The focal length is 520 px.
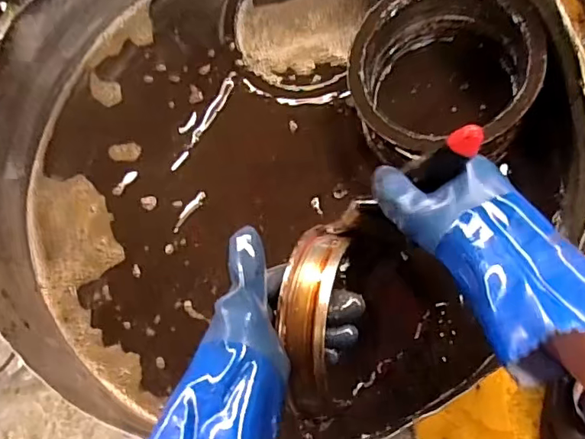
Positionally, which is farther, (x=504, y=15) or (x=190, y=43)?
(x=190, y=43)

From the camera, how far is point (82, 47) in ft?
2.055

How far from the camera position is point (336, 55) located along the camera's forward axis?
585mm

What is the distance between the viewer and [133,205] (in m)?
0.565

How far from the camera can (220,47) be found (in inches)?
24.00

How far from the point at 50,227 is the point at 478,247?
17.48 inches

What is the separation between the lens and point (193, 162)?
1.857 feet

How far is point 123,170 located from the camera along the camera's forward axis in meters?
0.590

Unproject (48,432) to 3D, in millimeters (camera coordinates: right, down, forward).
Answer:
(-361, 318, 769)

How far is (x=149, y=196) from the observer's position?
564mm

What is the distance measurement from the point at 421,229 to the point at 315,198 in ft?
0.550

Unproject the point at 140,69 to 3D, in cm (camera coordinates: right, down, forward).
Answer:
(-16.4, -15.8, 62.0)

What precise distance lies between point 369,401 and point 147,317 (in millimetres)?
234

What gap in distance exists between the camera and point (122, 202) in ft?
1.866

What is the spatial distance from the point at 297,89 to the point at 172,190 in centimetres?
16.9

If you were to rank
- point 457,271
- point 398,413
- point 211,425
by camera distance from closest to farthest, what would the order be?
point 211,425 < point 457,271 < point 398,413

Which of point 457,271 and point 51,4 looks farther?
point 51,4

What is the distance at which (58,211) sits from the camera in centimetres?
57.6

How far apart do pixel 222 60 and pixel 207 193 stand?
152 millimetres

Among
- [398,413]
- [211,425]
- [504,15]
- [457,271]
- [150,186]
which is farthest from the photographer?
[150,186]

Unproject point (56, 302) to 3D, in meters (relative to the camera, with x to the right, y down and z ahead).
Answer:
(-0.237, 0.087, 0.543)

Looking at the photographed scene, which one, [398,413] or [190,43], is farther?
[190,43]

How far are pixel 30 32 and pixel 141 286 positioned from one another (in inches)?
10.50
